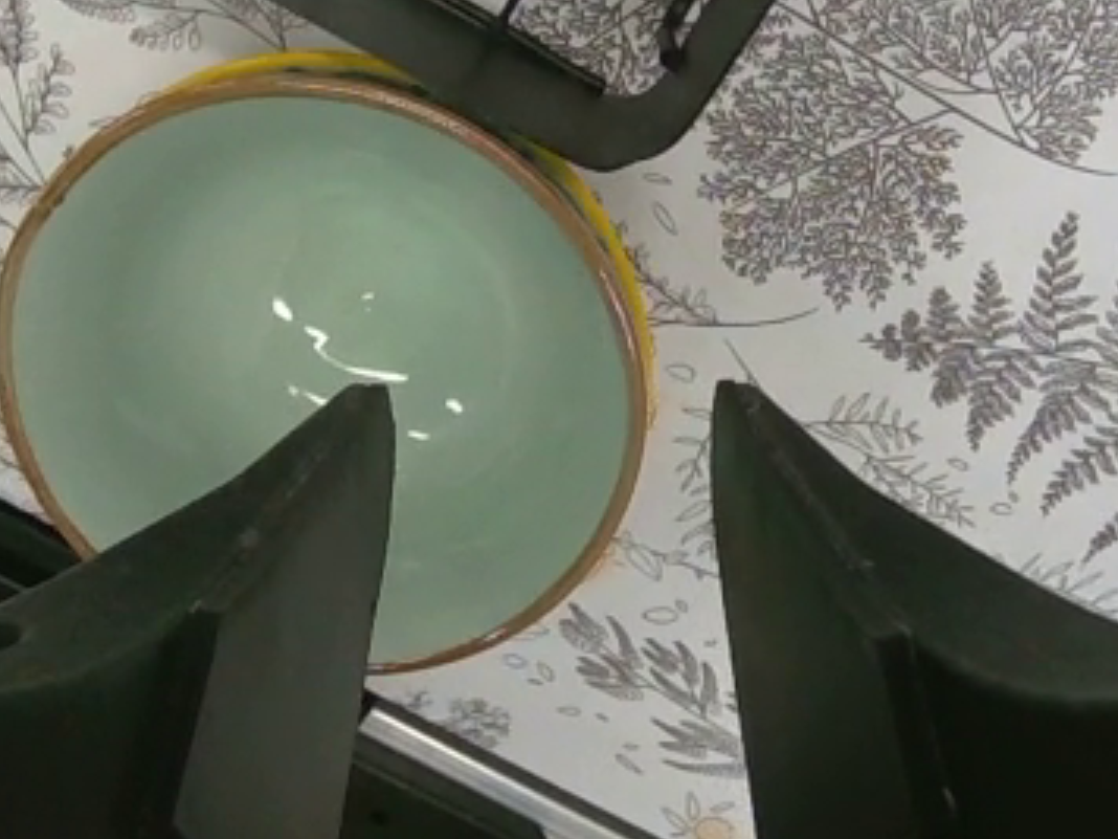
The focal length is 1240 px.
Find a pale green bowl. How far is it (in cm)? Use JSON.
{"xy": [262, 243], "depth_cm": 24.8}
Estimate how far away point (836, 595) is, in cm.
8.3
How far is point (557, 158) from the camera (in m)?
0.218
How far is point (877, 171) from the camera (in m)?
0.275
